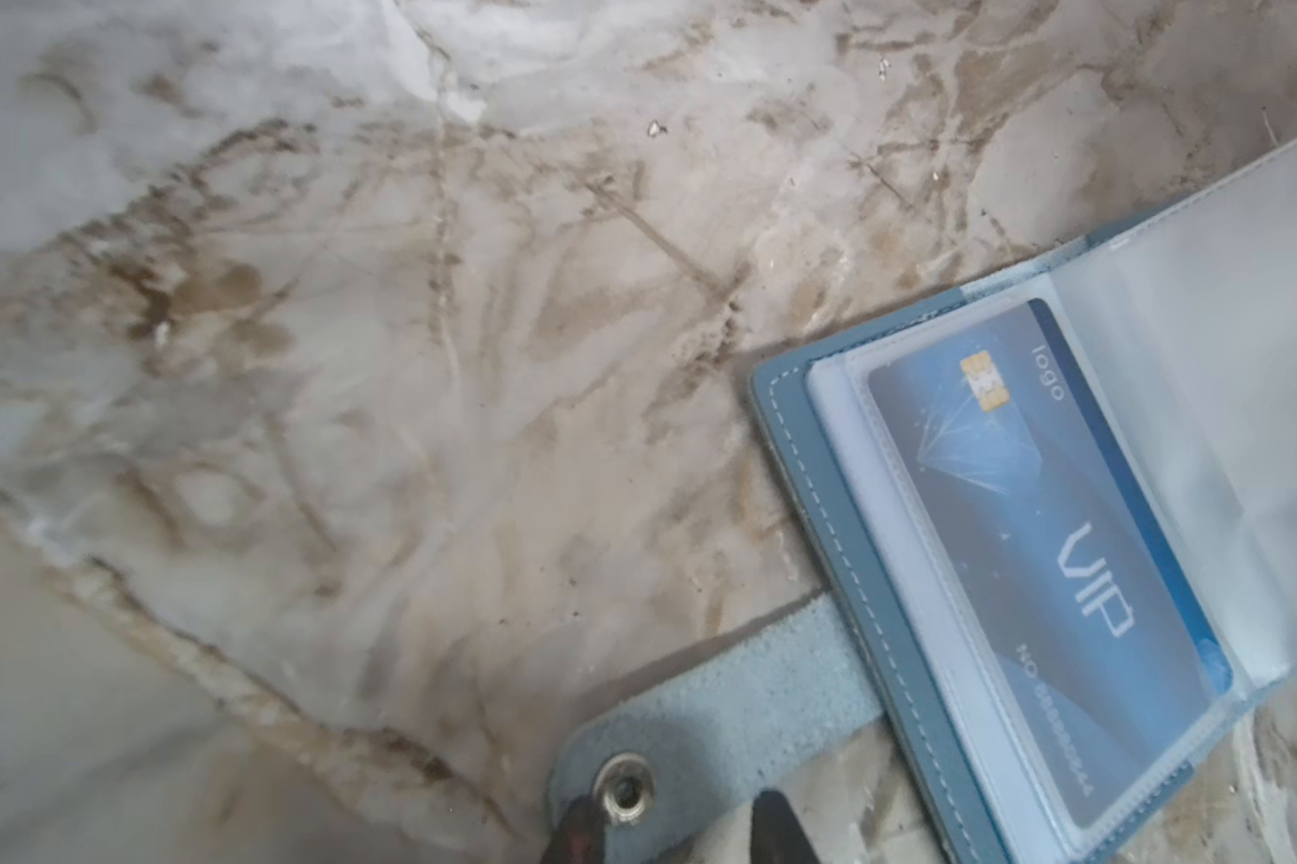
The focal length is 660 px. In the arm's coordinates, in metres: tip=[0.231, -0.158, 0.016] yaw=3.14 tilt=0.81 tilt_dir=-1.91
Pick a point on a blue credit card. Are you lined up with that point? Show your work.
Blue credit card: pixel (1044, 536)
Where the gripper would land if lowered vertically: (653, 834)
Offset right in the picture ~ 0.078 m
Offset up in the picture ~ 0.045 m
Picture right, in the arm's axes = (cos(yaw), sin(yaw)) = (cos(3.14), sin(3.14)) = (-1.000, 0.002)
Picture up, in the arm's axes = (-sin(yaw), cos(yaw)) = (-0.002, -1.000)
Move = offset right * picture right + offset up * picture up = 0.078 * (-1.000, 0.002) + 0.045 * (-0.002, -1.000) = (-0.078, -0.045) m
Goal = tip + move = (0.231, -0.158) + (-0.078, -0.045) = (0.153, -0.203) m
Length of the move = sqrt((-0.078)**2 + (-0.045)**2) = 0.090 m
Lined up (within 0.02 m)? 0.090 >= 0.02, so no
